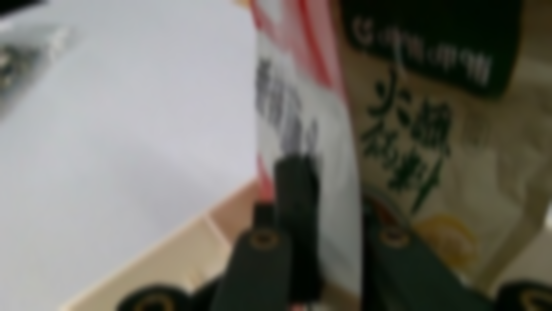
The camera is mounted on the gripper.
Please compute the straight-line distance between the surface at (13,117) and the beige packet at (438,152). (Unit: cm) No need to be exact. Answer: 40 cm
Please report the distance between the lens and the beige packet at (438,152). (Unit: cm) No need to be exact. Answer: 14 cm
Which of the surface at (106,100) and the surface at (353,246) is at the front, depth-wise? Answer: the surface at (353,246)
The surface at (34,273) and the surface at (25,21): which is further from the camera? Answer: the surface at (25,21)
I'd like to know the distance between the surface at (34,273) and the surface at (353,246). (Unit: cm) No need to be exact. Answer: 25 cm
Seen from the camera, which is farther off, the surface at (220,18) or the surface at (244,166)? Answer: the surface at (220,18)
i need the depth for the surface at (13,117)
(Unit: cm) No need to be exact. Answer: 35 cm
